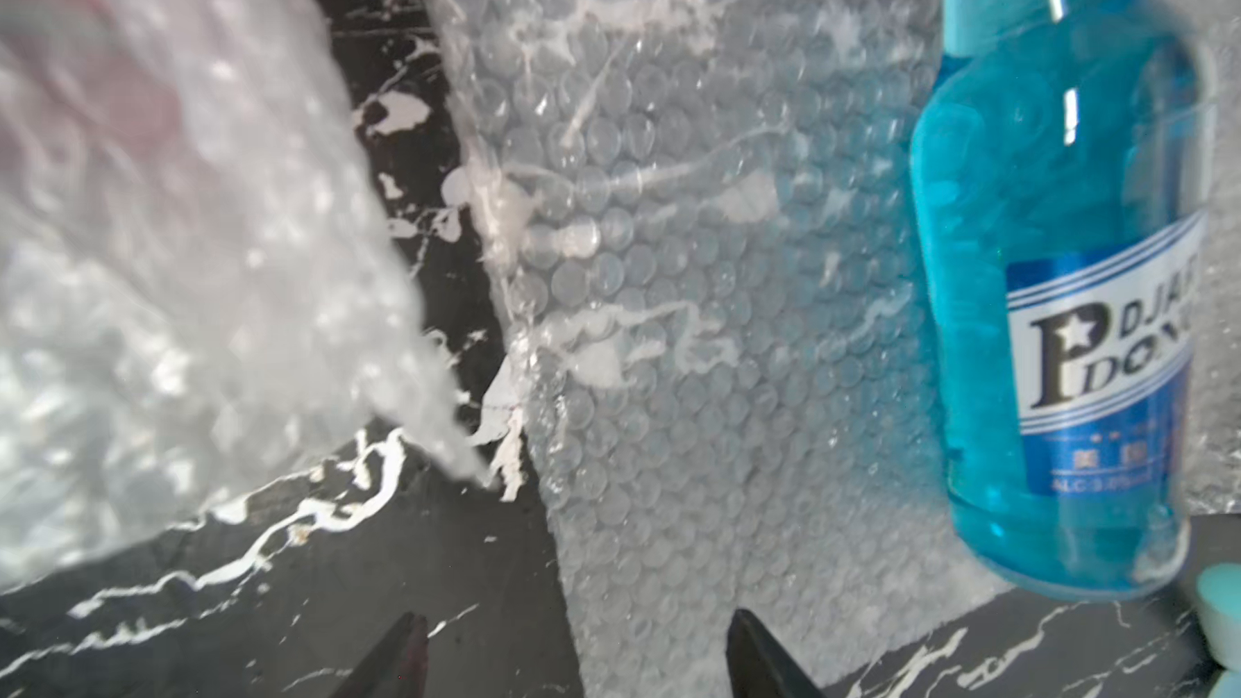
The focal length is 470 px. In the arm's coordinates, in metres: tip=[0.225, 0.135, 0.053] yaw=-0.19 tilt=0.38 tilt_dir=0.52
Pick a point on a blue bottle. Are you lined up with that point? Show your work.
Blue bottle: pixel (1062, 128)
Where the gripper would land: (538, 522)
Gap right in the image ≈ 0.112 m
Gap up in the image ≈ 0.098 m
Image right, in the arm's axes = (cos(yaw), sin(yaw)) = (cos(-0.19), sin(-0.19)) = (0.982, -0.189)
Image up, in the arm's axes = (-sin(yaw), cos(yaw)) = (0.189, 0.982)
Move = gap right * image right + gap up * image up = 0.112 * (0.982, -0.189) + 0.098 * (0.189, 0.982) = (0.129, 0.075) m
New position = tip + move = (0.225, 0.135) + (0.129, 0.075) = (0.354, 0.210) m
Distance to move = sqrt(0.129^2 + 0.075^2) = 0.149 m
Lined up (within 0.02 m)? 0.149 >= 0.02, so no
